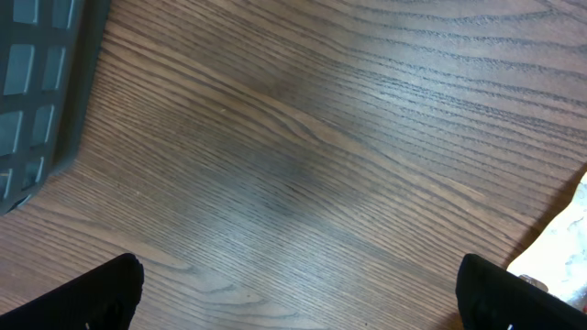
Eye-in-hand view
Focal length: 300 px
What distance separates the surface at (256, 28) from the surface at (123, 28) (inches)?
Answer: 3.9
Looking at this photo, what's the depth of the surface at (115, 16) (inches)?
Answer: 8.4
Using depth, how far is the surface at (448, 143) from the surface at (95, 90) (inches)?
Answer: 10.5
